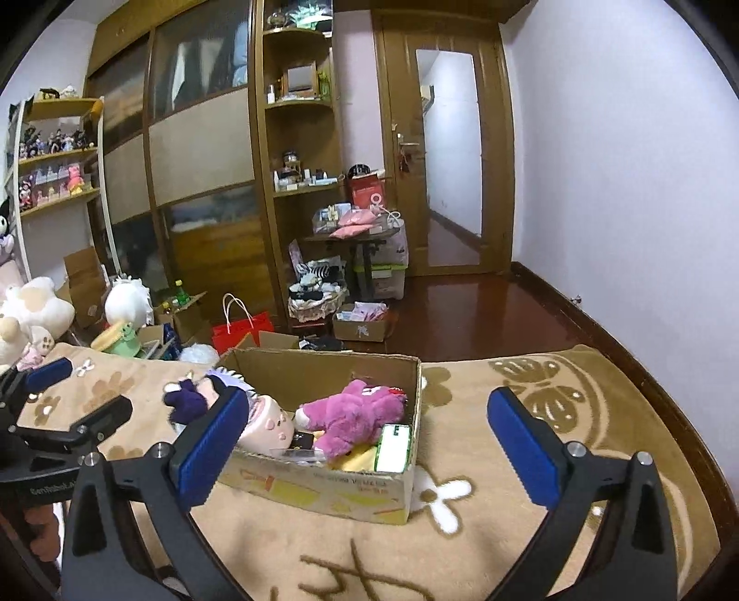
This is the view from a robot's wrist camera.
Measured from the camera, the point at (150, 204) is 115.0 centimeters away.
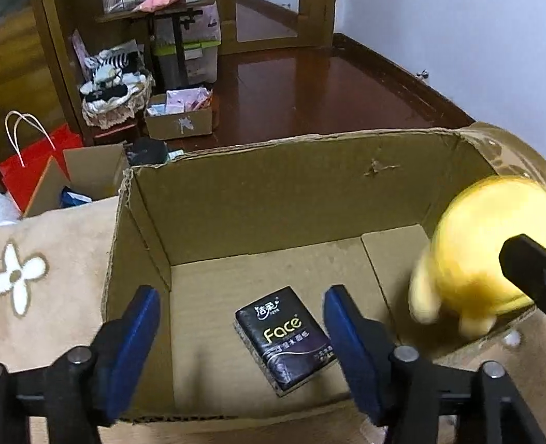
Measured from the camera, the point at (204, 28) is 114.2 centimeters away.
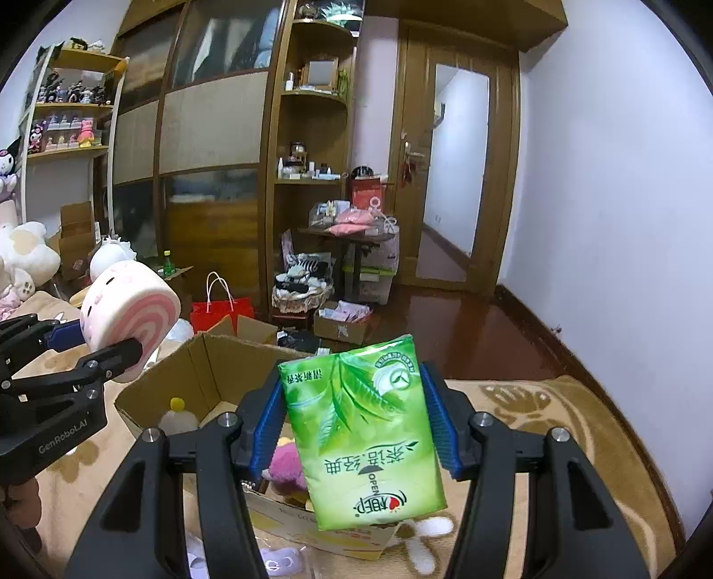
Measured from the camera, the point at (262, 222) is 120.2 centimeters away.
